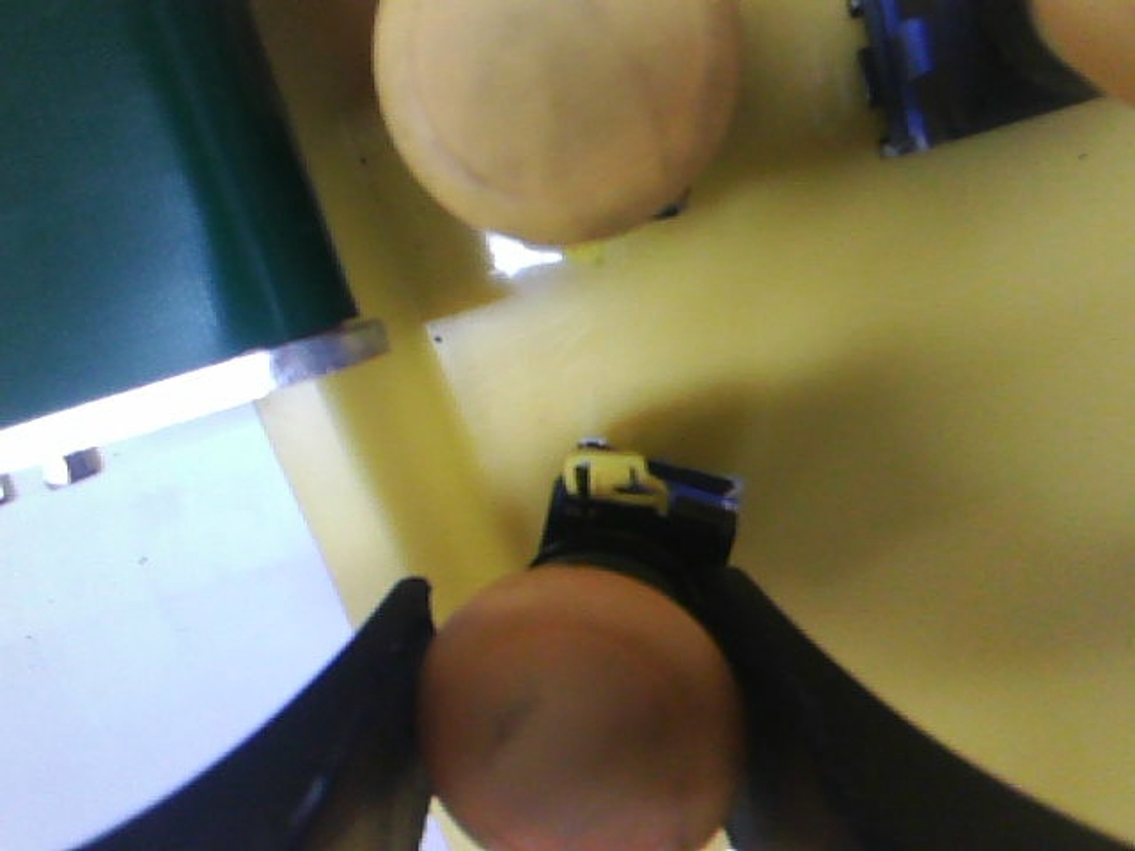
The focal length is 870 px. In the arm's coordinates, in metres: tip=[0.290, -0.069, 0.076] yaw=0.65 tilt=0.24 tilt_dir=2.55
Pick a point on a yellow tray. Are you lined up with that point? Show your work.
Yellow tray: pixel (884, 341)
Going straight down, the gripper lands at: (584, 644)
Error right in the picture ~ 0.054 m
Error up in the picture ~ 0.035 m
Picture right, in the arm's axes = (cos(yaw), sin(yaw)) = (cos(0.65), sin(0.65)) = (0.796, 0.605)
Picture up, in the arm's axes = (-sin(yaw), cos(yaw)) = (-0.605, 0.796)
Move = error right * picture right + error up * picture up = 0.054 * (0.796, 0.605) + 0.035 * (-0.605, 0.796) = (0.022, 0.061) m
Goal = tip + move = (0.290, -0.069) + (0.022, 0.061) = (0.312, -0.008) m
Length of the move = sqrt(0.022**2 + 0.061**2) = 0.065 m
Lined up (within 0.02 m)? 0.065 >= 0.02, so no
